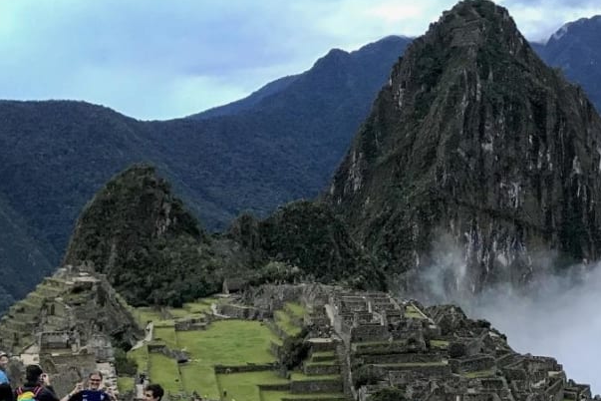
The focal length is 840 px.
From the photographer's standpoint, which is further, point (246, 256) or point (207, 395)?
point (246, 256)

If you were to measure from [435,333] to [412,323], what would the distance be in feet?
12.6

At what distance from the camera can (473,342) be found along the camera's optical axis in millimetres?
38482

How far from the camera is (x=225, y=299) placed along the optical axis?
55.5 metres

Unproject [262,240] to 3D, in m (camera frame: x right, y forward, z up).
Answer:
(-3.55, 80.67, -3.92)

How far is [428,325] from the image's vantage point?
123 feet

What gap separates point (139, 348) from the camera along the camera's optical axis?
110ft

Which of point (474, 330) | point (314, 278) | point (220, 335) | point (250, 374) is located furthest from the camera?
point (314, 278)

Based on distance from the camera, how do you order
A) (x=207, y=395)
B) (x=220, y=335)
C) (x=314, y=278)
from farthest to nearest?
(x=314, y=278), (x=220, y=335), (x=207, y=395)

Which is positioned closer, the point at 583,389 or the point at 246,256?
the point at 583,389

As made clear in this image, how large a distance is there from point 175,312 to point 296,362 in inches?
862

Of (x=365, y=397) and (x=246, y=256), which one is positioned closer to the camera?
(x=365, y=397)

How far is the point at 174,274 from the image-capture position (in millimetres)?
63303

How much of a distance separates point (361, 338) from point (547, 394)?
9.19 metres

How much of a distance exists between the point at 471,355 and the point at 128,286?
32917mm

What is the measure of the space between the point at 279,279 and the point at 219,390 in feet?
111

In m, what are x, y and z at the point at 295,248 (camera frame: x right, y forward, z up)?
(-0.42, 79.21, -4.61)

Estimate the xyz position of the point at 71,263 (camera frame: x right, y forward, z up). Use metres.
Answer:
(-17.57, 66.69, -5.00)

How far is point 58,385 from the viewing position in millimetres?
19501

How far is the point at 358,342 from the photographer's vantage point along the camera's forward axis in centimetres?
3128

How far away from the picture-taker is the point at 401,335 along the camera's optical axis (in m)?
32.6

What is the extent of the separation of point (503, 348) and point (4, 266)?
49.0 meters

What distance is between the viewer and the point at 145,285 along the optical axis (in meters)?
61.9
